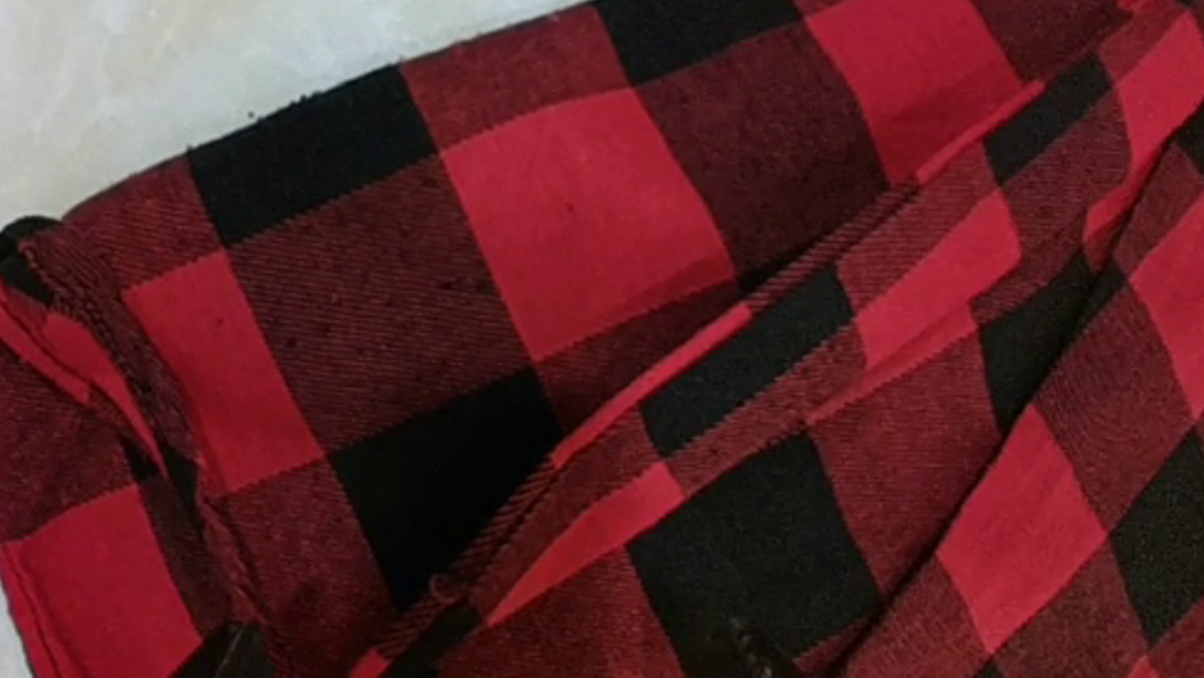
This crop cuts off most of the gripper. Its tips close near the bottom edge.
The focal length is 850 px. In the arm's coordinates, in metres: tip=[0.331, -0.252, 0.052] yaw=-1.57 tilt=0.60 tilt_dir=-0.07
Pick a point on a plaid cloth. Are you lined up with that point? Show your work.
Plaid cloth: pixel (815, 289)
Where the gripper would land if lowered vertically: (478, 604)
Offset right in the picture ~ 0.055 m
Offset up in the picture ~ 0.049 m
Picture right, in the arm's axes = (cos(yaw), sin(yaw)) = (cos(-1.57), sin(-1.57)) = (0.001, -1.000)
Picture up, in the arm's axes = (-sin(yaw), cos(yaw)) = (1.000, 0.001)
Move = offset right * picture right + offset up * picture up = 0.055 * (0.001, -1.000) + 0.049 * (1.000, 0.001) = (0.049, -0.055) m
Target = tip + move = (0.331, -0.252) + (0.049, -0.055) = (0.380, -0.307) m
Length of the move = sqrt(0.049**2 + (-0.055)**2) = 0.074 m
Lined up (within 0.02 m)? 0.074 >= 0.02, so no
